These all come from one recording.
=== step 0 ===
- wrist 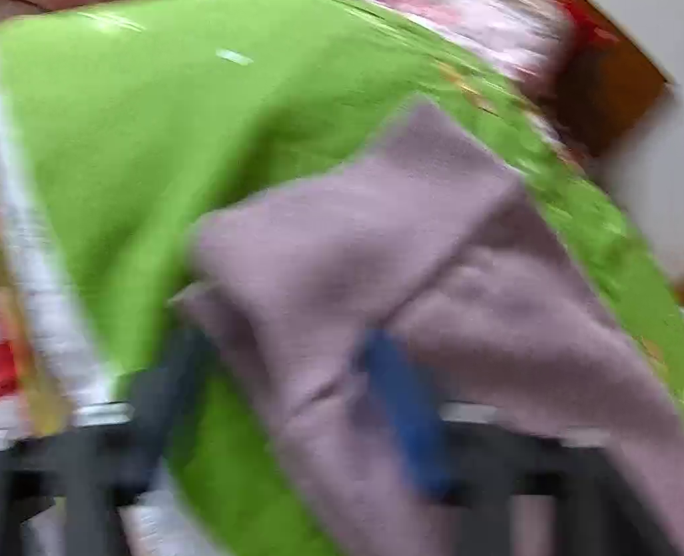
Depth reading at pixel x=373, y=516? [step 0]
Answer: Estimated at 10.0 cm.
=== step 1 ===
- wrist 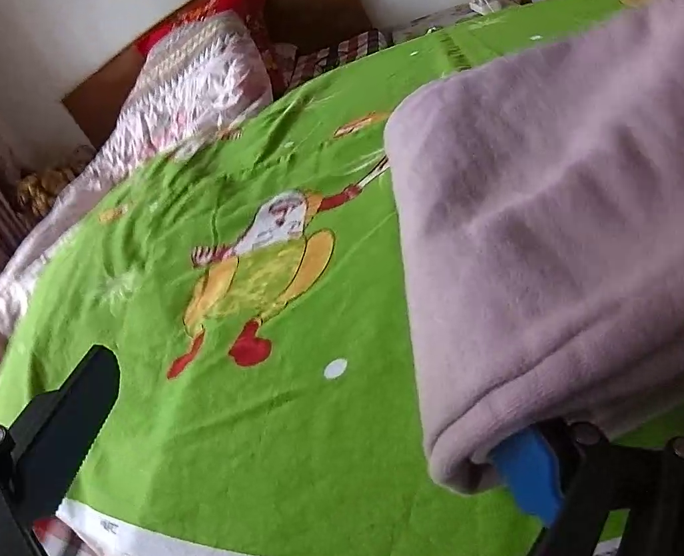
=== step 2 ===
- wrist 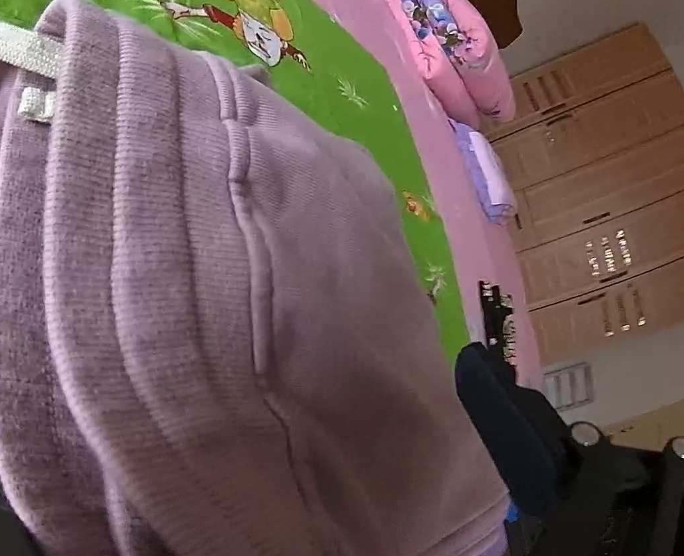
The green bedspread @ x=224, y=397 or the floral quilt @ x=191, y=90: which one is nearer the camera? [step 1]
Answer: The nearer one is the green bedspread.
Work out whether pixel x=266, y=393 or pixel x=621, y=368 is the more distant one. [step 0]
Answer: Pixel x=621, y=368, by depth.
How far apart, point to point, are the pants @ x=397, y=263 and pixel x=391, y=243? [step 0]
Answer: It comes to 0.7 cm.
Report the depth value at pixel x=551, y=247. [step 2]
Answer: Pixel x=551, y=247 sits about 257.7 cm away.
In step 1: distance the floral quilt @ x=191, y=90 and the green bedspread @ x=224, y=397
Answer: Approximately 117.4 cm.
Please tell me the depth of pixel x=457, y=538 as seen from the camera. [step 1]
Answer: Close to 10.4 cm.
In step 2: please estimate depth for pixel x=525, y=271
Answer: The camera is 267.7 cm from pixel x=525, y=271.
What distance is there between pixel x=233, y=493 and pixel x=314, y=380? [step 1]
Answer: Around 5.9 cm, point to point.
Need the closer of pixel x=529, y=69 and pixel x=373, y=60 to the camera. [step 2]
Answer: It looks like pixel x=373, y=60 is nearer.
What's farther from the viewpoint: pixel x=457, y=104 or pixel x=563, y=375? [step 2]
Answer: Pixel x=563, y=375 is further away.
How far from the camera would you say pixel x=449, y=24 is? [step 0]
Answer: It's 87.8 cm away.
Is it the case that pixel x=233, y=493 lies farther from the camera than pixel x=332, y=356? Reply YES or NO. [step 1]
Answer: NO
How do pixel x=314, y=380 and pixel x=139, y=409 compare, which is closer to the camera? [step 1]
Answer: Pixel x=314, y=380 is in front.
